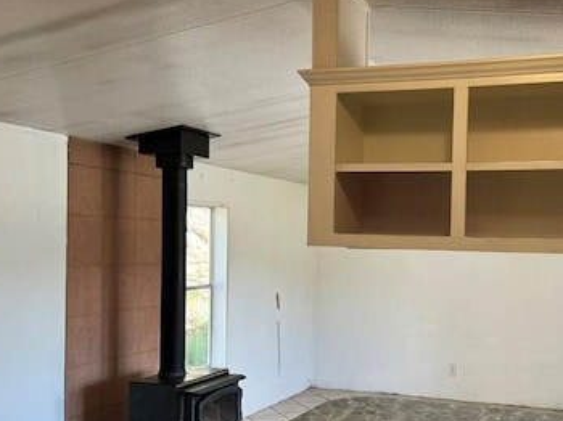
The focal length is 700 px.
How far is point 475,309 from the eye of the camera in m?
6.27

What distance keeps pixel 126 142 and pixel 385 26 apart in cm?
220

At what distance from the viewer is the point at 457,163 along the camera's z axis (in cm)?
204

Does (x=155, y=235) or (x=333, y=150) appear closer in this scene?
(x=333, y=150)

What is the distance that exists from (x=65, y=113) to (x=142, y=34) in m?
1.08

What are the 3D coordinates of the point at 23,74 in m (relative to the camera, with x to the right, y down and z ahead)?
(-1.06, -0.56, 3.11)

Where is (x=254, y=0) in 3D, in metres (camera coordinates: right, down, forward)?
(-0.09, -0.74, 2.56)

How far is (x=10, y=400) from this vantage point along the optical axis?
3.75m

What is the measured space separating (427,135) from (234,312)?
354cm

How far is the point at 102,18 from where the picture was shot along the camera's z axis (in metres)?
2.61

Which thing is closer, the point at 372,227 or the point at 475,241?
the point at 475,241

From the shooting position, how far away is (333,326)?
6973 mm

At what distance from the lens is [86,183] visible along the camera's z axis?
429 cm

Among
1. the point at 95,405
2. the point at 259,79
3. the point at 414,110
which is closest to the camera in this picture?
the point at 414,110

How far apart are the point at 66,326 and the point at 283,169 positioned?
8.12 ft

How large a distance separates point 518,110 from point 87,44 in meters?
1.66

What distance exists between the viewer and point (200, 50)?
120 inches

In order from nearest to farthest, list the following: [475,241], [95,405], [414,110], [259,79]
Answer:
[475,241] < [414,110] < [259,79] < [95,405]

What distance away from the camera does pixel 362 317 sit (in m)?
6.84

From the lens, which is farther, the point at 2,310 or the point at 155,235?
the point at 155,235

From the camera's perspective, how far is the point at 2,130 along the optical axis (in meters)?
3.75

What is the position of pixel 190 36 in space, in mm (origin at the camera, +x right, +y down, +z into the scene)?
(-348, -681, 2860)

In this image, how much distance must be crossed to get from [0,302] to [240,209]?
239 centimetres
